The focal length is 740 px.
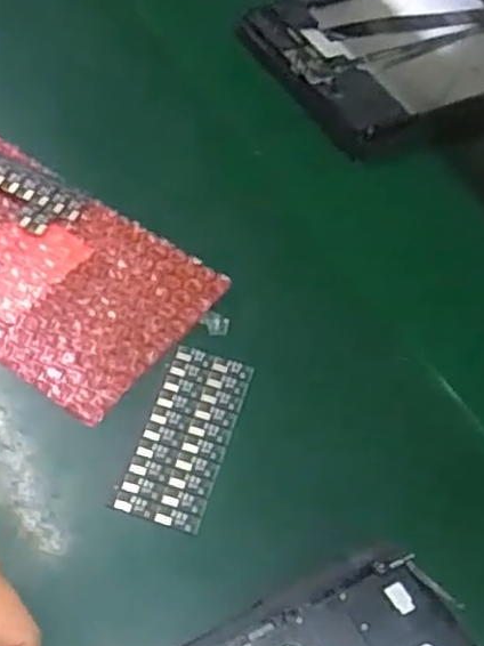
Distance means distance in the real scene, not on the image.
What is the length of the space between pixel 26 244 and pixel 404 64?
294 millimetres

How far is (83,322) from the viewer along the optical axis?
1.257 feet

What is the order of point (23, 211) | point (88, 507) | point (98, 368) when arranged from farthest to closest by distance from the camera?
point (23, 211) → point (98, 368) → point (88, 507)

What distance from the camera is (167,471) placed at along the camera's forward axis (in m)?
0.340

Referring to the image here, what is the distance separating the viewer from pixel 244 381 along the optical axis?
1.235ft

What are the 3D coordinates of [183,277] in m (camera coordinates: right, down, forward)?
(-0.033, -0.023, 0.410)

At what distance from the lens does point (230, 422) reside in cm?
36.3

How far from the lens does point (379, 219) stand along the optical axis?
471mm

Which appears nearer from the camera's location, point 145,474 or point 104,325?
point 145,474

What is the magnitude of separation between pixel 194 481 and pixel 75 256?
0.147 meters

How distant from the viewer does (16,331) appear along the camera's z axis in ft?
1.237

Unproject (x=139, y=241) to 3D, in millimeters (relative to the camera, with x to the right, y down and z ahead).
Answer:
(-58, -44, 421)

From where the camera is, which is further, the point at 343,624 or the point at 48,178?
the point at 48,178

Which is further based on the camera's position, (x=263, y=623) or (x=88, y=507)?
(x=88, y=507)

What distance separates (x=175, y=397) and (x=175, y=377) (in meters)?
0.012

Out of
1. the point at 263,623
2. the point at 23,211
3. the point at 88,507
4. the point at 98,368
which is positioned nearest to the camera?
the point at 263,623

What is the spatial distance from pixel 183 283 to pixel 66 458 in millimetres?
119

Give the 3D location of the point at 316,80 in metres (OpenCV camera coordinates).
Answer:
(0.044, -0.150, 0.521)

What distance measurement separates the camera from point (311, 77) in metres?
0.523

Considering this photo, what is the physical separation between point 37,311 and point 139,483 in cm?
11.3

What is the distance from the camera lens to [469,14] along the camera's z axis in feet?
1.957

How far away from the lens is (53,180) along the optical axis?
436 mm

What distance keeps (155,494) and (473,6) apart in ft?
1.475
